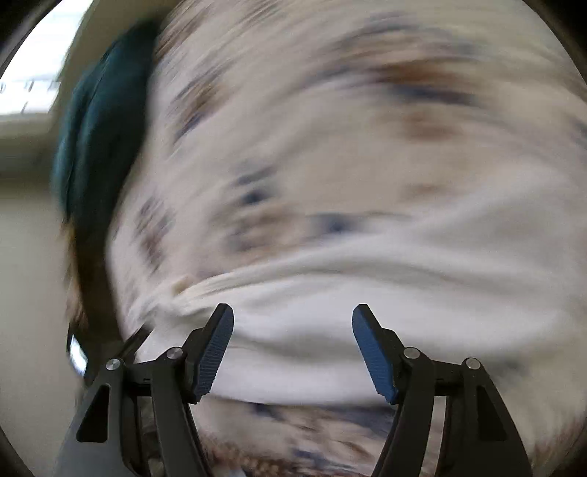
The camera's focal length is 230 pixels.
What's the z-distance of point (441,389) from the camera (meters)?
Maybe 0.055m.

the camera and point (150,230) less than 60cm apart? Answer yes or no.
Yes

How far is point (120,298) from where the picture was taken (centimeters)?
Somewhere near 40.2cm.

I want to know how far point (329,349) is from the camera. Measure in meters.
Somewhere near 0.141m.

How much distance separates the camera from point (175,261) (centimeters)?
About 24.5cm from the camera.

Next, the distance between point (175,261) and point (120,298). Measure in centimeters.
roughly 31.1cm

